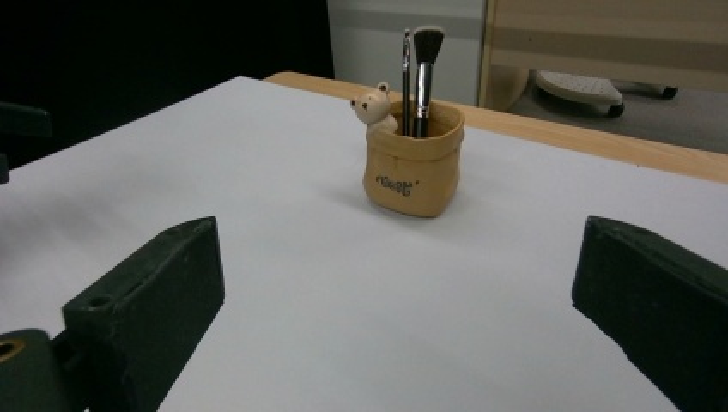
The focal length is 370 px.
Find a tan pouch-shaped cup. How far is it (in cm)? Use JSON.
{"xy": [412, 165], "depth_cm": 28.5}
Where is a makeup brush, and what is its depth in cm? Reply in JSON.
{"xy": [428, 35], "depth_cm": 30.5}
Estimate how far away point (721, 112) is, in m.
1.592
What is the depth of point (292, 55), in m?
1.617
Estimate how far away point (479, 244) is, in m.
0.289
